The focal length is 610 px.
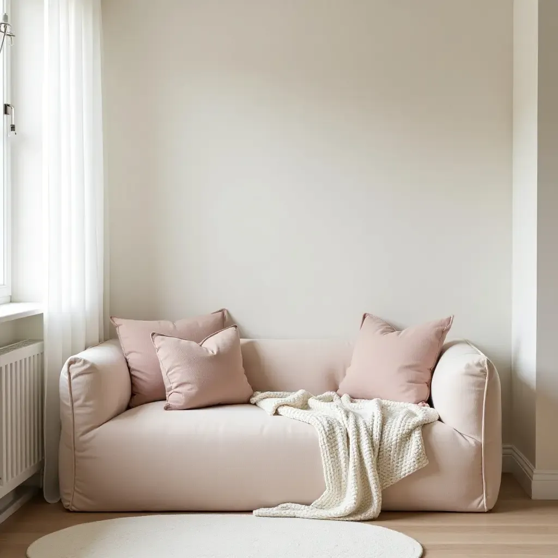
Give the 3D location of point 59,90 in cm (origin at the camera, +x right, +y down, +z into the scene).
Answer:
(-102, -88, 285)

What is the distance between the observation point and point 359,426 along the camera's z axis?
8.43 feet

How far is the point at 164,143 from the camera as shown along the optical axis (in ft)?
11.1

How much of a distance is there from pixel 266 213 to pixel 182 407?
3.84 feet

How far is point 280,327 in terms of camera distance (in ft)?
11.1

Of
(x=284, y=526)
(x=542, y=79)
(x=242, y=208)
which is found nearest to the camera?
(x=284, y=526)

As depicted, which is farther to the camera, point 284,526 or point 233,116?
point 233,116

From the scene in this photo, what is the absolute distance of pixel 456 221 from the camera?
3.35m

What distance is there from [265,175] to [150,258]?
78 centimetres

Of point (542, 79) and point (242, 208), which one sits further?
point (242, 208)

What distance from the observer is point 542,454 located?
287cm

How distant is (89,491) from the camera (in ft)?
8.52

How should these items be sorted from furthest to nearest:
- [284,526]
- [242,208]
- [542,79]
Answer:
1. [242,208]
2. [542,79]
3. [284,526]

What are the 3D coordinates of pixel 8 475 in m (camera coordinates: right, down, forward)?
(-1.10, 0.80, 2.48)

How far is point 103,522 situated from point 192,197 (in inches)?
67.4

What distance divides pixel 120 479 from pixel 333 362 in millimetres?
1209

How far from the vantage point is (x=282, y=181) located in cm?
337

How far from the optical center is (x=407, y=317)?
3363 millimetres

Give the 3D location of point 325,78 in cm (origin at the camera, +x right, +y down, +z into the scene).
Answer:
(25, -110, 334)

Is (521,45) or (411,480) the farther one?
(521,45)

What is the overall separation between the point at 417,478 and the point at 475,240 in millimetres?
1393

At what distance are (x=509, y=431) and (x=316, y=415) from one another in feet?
4.30

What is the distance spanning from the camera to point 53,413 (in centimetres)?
279
